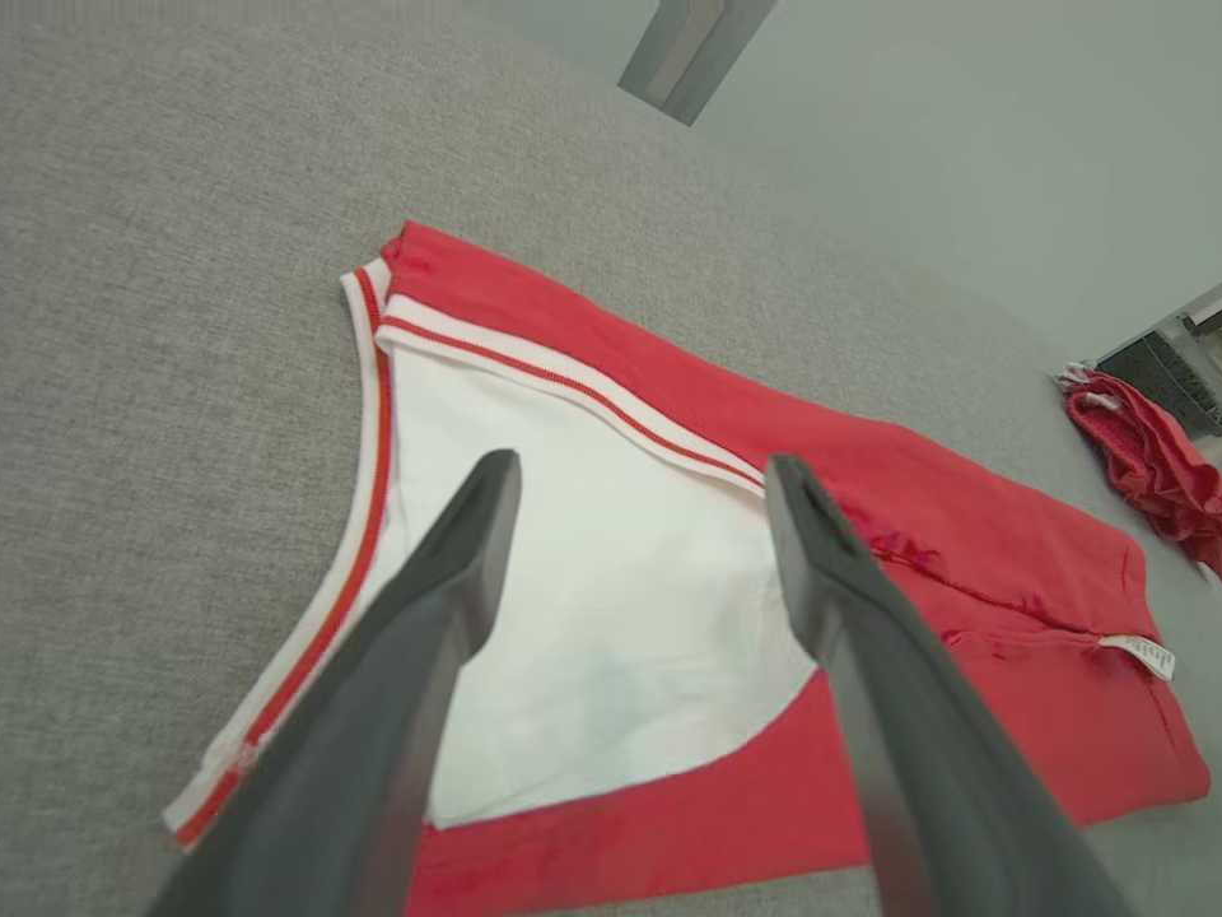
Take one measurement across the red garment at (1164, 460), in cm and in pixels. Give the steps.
Real size ≈ 5.7 cm
Edge pixels: (1129, 502), (1185, 436)
Size in the image = √((1185 - 1129)² + (502 - 436)²) = 87 px
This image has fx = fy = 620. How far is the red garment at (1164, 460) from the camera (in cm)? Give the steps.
Depth = focal length × real size / size in the image = 620 × 5.7 / 87 = 40.6 cm
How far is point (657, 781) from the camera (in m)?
0.162
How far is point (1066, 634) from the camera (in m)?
0.283
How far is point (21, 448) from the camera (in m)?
0.130
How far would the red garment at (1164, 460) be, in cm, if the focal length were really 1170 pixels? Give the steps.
Depth = focal length × real size / size in the image = 1170 × 5.7 / 87 = 76.7 cm
